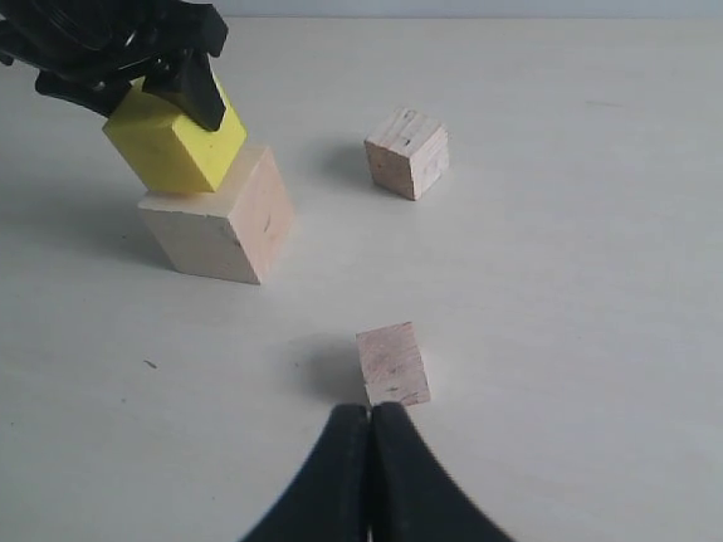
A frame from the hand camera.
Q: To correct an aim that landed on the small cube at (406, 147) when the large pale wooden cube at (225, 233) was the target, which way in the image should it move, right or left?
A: left
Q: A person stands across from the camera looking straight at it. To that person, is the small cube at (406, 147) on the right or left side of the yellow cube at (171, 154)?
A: left
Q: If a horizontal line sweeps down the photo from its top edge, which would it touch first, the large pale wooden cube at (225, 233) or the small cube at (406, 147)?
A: the small cube
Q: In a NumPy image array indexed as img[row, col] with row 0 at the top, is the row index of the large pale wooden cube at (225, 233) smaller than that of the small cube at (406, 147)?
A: no
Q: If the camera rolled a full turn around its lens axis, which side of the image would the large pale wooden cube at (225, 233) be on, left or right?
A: left
